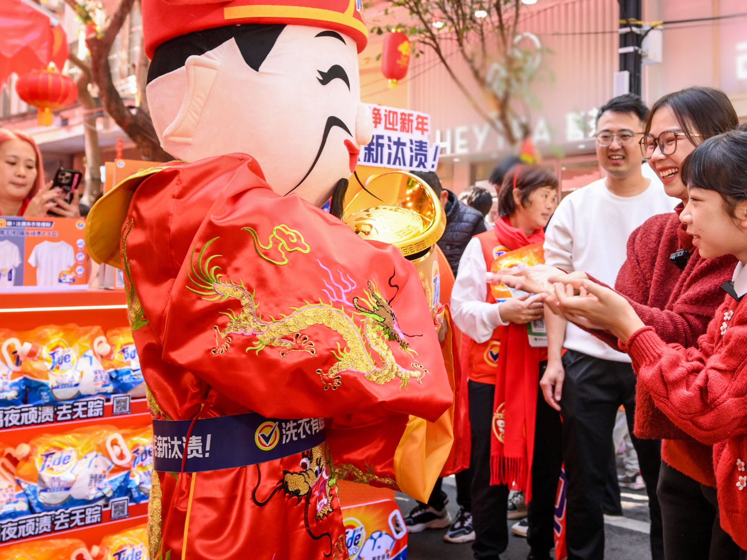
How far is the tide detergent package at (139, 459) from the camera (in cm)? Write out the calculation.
Edge pixels: (136, 427), (144, 501)
Actual size ~ 25.3 cm
Size in pixels = sqrt((144 - 136)**2 + (501 - 427)**2) = 74 px
Focal length ~ 800 px
Depth = focal length * actual size / size in pixels = 800 * 25.3 / 74 = 273.5 cm
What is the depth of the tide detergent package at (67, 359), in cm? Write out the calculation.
Edge pixels: (23, 372), (108, 373)
Actual size ~ 27.5 cm
Size in pixels = sqrt((108 - 23)**2 + (373 - 372)**2) = 85 px
Depth = focal length * actual size / size in pixels = 800 * 27.5 / 85 = 258.8 cm
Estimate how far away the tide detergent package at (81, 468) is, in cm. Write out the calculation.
Edge pixels: (16, 476), (132, 456)
Actual size ~ 37.6 cm
Size in pixels = sqrt((132 - 16)**2 + (476 - 456)**2) = 118 px
Depth = focal length * actual size / size in pixels = 800 * 37.6 / 118 = 254.9 cm
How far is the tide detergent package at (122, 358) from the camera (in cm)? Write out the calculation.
Edge pixels: (117, 327), (134, 397)
Actual size ~ 24.7 cm
Size in pixels = sqrt((134 - 117)**2 + (397 - 327)**2) = 72 px
Depth = focal length * actual size / size in pixels = 800 * 24.7 / 72 = 274.4 cm
